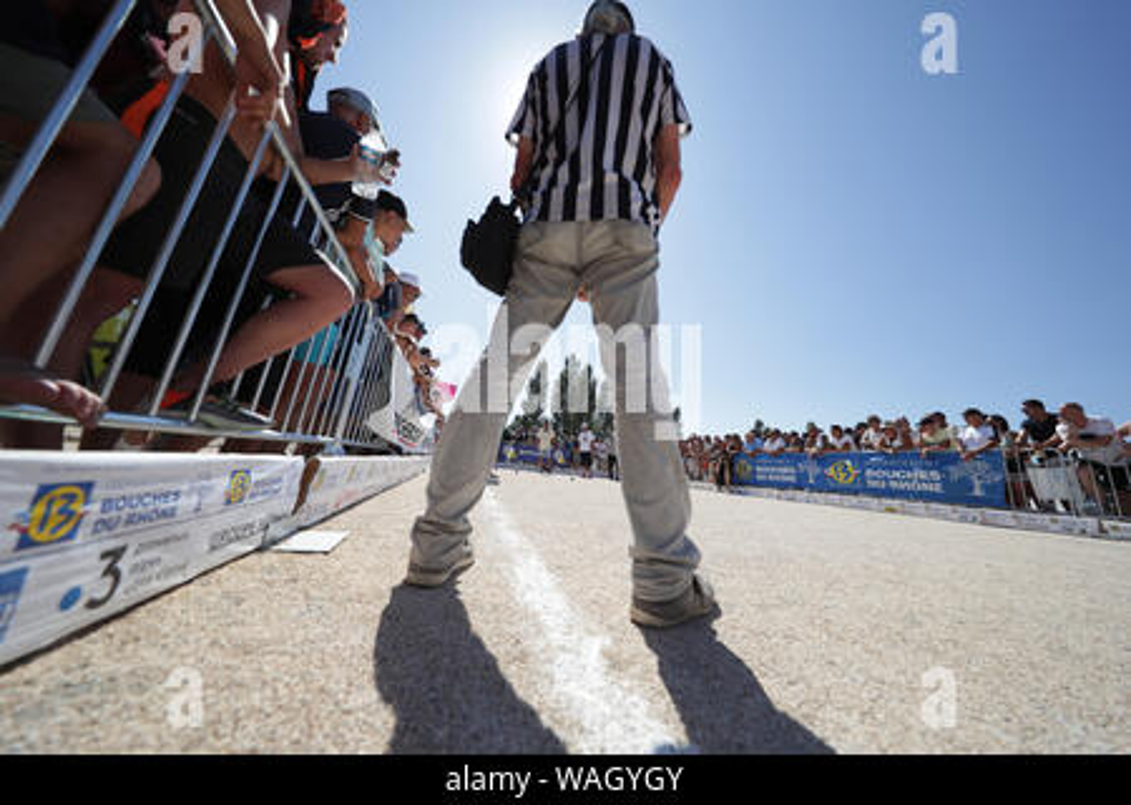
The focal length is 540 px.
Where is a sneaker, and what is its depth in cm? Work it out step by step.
Pixel: (677, 607)
Edge pixels: (634, 620), (712, 597)
Size in the image = sqrt((712 - 634)^2 + (620 - 597)^2) = 81 px
Real size: about 18.3 cm
Depth = focal length * real size / size in the image = 540 * 18.3 / 81 = 122.0 cm
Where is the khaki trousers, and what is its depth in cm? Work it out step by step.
Pixel: (634, 413)
Edge pixels: (574, 227), (634, 589)
Size in the image = sqrt((634 - 574)^2 + (589 - 227)^2) = 367 px
Real size: about 94.4 cm
Depth = focal length * real size / size in the image = 540 * 94.4 / 367 = 138.9 cm
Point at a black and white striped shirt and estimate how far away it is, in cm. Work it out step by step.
Pixel: (599, 129)
Edge pixels: (576, 220), (624, 33)
Size in the image = sqrt((624 - 576)^2 + (220 - 33)^2) = 193 px
Real size: about 52.9 cm
Depth = focal length * real size / size in the image = 540 * 52.9 / 193 = 148.0 cm
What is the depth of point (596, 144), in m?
1.462
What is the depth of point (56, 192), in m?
1.099
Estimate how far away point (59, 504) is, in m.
0.847
